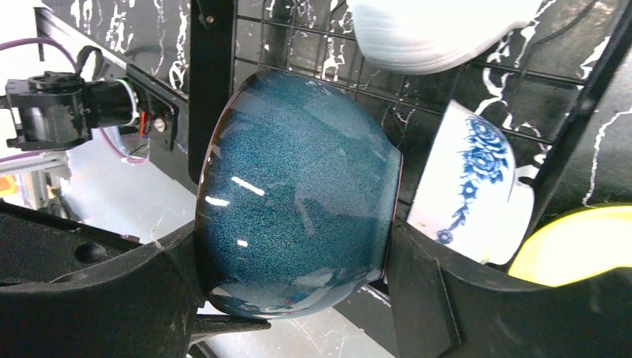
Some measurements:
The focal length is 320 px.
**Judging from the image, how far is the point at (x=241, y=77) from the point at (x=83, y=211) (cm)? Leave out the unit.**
62.2

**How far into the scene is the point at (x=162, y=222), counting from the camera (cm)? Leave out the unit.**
53.4

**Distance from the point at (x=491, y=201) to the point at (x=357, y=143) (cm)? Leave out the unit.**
7.6

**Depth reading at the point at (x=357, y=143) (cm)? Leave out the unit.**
12.0

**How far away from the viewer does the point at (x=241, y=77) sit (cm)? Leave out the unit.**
33.6

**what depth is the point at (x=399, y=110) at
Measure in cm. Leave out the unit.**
26.3

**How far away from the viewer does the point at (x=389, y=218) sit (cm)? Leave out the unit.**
12.6

